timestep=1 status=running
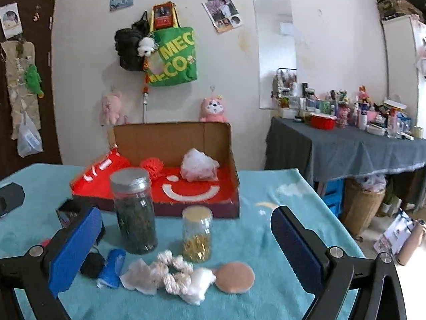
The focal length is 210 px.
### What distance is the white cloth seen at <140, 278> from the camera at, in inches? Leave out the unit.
9.0

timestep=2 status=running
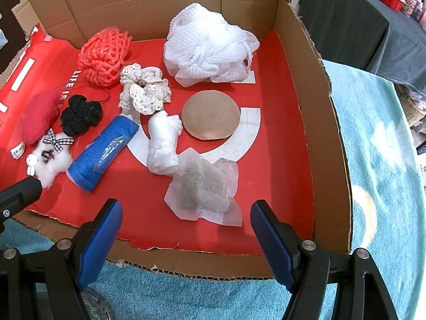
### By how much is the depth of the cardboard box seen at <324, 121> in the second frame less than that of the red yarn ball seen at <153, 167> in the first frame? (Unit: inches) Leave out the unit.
16.6

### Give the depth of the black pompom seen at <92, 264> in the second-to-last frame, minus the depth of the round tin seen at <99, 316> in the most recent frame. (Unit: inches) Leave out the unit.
4.8

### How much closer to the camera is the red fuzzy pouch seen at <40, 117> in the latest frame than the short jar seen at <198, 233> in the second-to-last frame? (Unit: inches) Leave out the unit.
2.8

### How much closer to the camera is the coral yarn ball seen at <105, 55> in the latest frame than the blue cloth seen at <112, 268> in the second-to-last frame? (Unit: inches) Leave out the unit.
1.8

